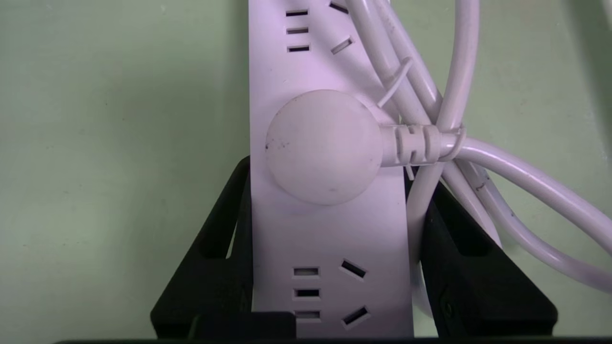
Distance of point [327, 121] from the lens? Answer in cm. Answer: Looks like 8.7 centimetres.
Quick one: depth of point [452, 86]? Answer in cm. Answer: Somewhere near 9.5 centimetres.
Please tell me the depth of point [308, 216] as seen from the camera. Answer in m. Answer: 0.103 metres from the camera.
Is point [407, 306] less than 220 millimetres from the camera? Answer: yes
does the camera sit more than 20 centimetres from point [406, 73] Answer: no
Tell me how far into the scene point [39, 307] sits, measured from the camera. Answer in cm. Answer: Looks like 12.5 centimetres.
